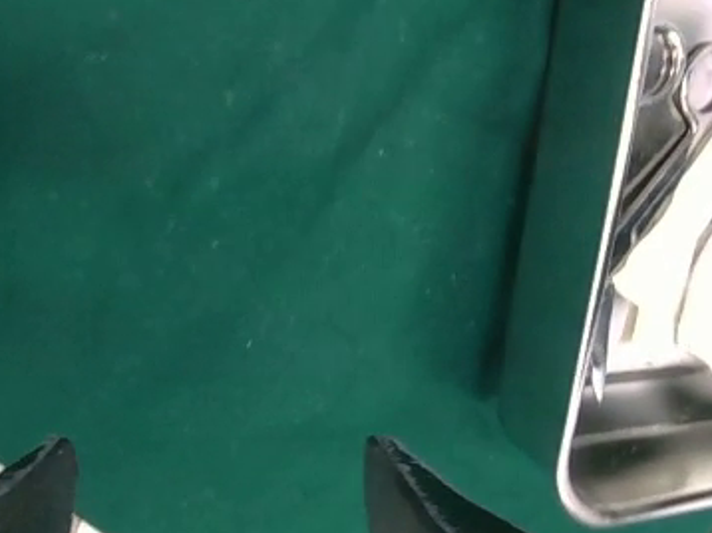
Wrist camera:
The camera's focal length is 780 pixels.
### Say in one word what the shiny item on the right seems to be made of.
Metal

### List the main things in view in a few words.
Green cloth, shiny tray, loop-handled tools, white material, dark gripper tips

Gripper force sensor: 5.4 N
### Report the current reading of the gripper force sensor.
The gripper force sensor reads 5.4 N.

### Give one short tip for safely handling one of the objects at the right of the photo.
Pick up the slender tools by their looped handles, keeping clear of the pointed ends.

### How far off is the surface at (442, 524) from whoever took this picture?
Its depth is about 99mm.

